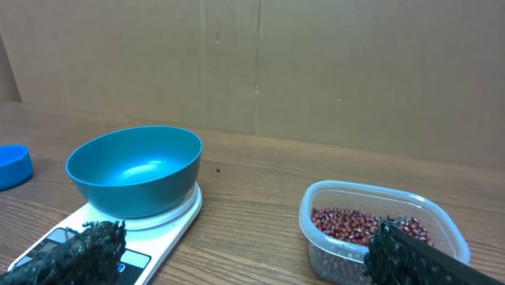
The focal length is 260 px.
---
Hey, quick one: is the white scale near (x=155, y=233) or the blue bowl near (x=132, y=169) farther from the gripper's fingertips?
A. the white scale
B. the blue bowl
B. the blue bowl
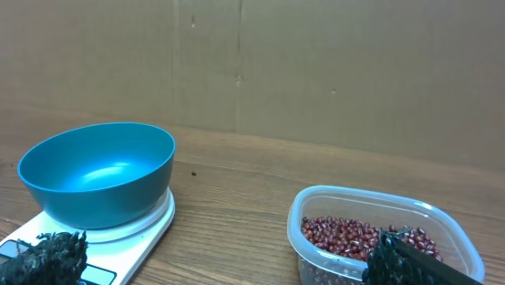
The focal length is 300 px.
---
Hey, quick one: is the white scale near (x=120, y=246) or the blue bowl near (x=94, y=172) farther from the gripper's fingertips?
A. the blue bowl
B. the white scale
A. the blue bowl
